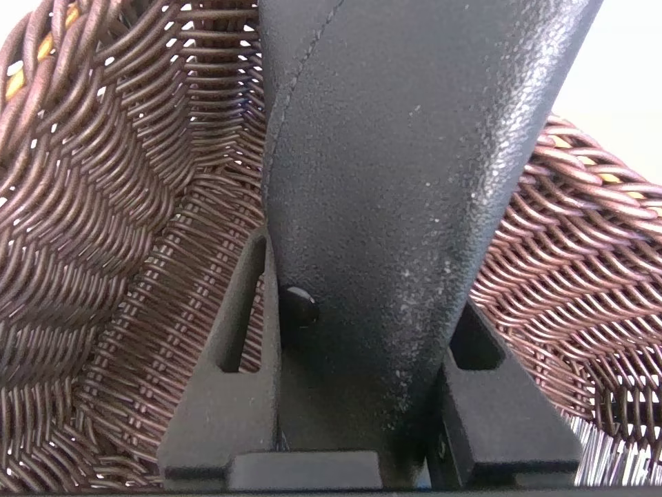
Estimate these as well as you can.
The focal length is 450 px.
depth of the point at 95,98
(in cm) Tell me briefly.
The point at 95,98 sits about 12.4 centimetres away.
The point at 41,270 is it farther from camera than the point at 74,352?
No
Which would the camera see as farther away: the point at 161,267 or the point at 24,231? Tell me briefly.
I'd go with the point at 161,267.
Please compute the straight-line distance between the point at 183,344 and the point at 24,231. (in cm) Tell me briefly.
Looks like 8.6 centimetres.
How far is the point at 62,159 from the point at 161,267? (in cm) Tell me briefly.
Just about 7.6 centimetres.
